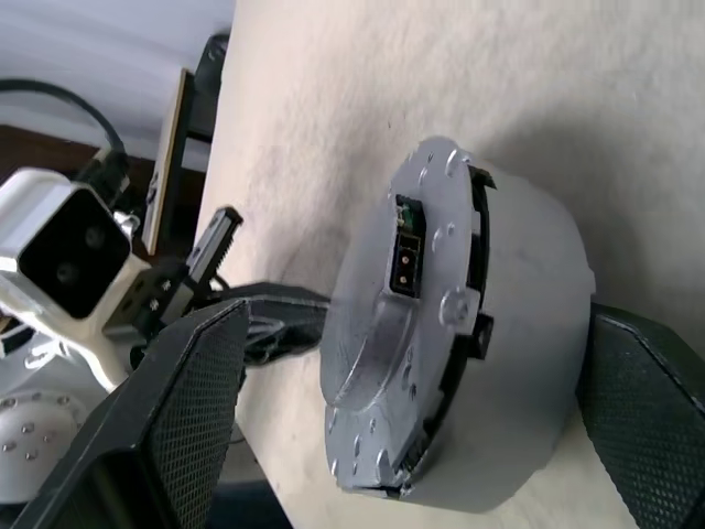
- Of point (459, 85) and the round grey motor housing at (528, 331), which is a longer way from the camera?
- point (459, 85)
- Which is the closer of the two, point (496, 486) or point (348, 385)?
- point (496, 486)
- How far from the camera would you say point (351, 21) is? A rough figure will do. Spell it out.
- twenty-four centimetres
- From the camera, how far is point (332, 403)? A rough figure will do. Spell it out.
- eleven centimetres
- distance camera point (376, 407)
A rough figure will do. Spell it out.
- ten centimetres
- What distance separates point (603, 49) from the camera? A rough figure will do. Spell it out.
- eleven centimetres
